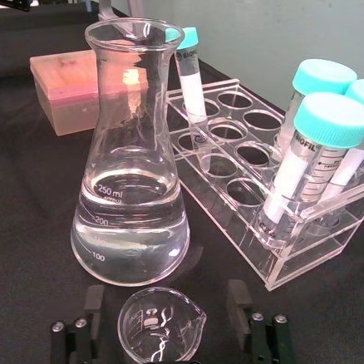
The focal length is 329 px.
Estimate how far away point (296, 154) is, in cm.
17.8
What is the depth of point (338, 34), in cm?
58.6
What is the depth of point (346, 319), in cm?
21.1
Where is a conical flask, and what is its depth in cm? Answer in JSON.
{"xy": [130, 190], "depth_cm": 18.4}
